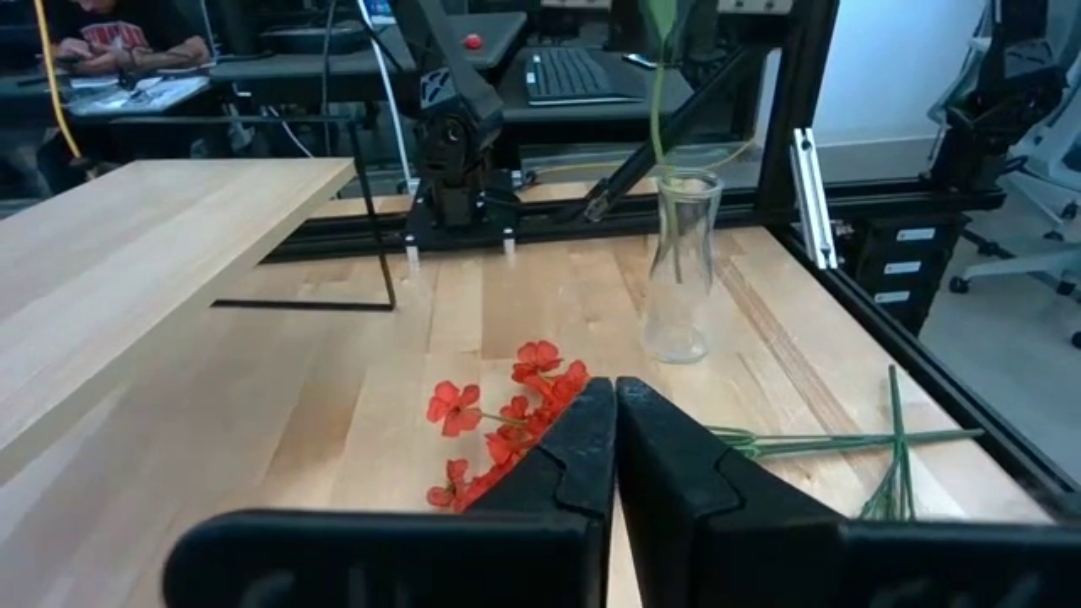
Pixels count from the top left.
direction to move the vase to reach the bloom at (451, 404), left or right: left
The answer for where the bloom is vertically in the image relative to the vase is down.
